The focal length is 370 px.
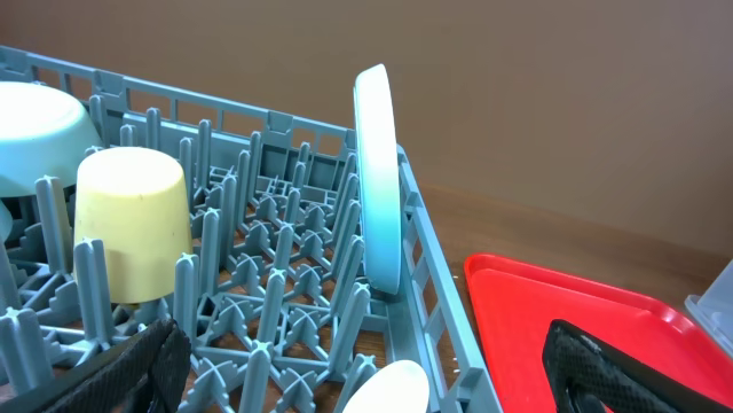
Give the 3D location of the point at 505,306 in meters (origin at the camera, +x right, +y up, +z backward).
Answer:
(0.149, -0.107, -0.400)

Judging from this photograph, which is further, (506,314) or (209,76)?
(209,76)

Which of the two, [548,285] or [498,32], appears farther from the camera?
[498,32]

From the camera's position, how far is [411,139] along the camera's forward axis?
603 millimetres

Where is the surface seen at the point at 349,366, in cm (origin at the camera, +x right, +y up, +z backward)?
(-1.3, -11.8, -27.4)

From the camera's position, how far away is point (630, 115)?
1.855ft

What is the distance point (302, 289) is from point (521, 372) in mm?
208

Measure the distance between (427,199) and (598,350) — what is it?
1.666 feet

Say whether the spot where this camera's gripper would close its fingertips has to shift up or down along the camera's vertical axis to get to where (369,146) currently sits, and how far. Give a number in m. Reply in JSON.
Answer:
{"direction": "up", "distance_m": 0.074}

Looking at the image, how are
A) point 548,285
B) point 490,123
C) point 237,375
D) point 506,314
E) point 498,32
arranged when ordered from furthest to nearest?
point 490,123 → point 498,32 → point 548,285 → point 506,314 → point 237,375

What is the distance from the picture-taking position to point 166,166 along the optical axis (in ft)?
0.817

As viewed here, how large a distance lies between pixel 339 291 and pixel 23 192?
0.825 ft

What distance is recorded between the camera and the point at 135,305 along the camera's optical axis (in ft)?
0.835

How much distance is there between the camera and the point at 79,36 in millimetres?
542

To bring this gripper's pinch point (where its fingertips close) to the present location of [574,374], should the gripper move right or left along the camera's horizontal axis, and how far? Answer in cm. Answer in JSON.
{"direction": "right", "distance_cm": 4.7}

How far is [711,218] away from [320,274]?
0.722 metres

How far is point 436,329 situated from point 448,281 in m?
0.031

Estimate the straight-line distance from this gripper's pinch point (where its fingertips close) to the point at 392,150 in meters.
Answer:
0.167

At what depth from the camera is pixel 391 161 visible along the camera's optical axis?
245 mm

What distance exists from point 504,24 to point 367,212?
0.412 m

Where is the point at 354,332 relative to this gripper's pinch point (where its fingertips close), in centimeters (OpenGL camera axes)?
(-0.8, -5.2, -16.1)

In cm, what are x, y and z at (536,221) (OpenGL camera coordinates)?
(27.7, -2.4, -60.9)

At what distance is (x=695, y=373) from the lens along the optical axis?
387 mm

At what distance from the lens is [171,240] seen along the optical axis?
0.252 m

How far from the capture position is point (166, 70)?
563mm

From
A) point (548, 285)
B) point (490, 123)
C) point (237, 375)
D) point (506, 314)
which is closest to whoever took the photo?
point (237, 375)
